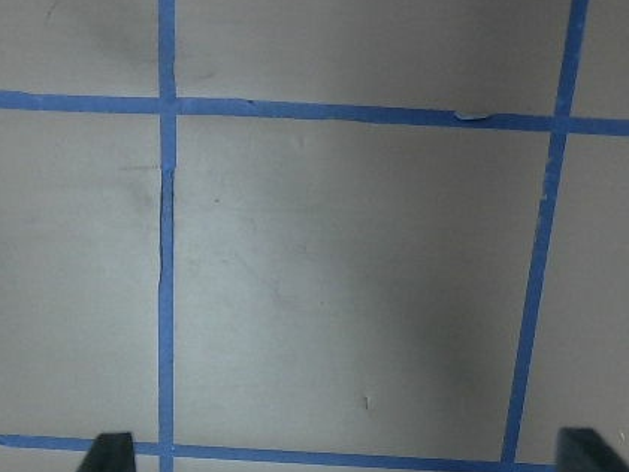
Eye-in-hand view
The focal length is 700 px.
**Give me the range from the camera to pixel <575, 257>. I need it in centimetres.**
approximately 45.1 cm

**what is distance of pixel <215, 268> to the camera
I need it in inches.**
approximately 17.7 in

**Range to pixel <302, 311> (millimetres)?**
approximately 457 mm

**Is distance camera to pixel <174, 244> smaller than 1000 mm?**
yes

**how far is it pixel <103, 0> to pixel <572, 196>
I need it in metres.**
approximately 0.307 m

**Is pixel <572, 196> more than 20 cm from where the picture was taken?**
yes

